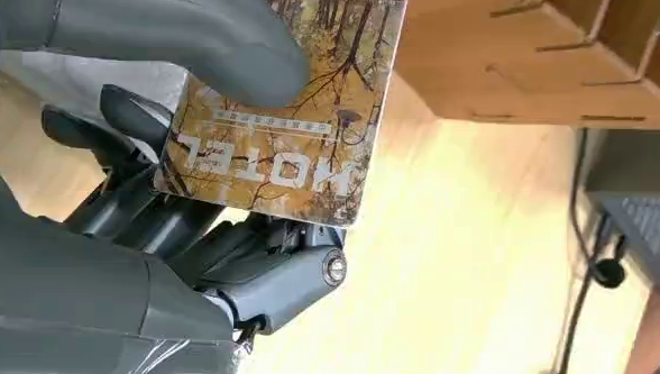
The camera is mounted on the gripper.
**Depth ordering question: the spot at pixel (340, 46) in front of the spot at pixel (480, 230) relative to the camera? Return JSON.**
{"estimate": true}

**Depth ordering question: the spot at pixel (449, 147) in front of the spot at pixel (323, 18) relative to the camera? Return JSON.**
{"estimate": false}

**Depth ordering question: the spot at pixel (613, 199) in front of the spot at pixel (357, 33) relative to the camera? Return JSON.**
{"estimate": false}

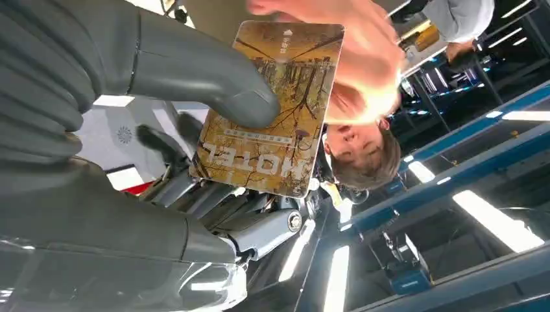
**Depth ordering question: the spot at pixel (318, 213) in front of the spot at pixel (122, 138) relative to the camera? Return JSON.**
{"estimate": false}

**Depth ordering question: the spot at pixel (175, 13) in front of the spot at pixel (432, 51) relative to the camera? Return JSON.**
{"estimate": true}

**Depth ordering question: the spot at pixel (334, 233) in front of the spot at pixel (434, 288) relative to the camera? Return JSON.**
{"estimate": false}

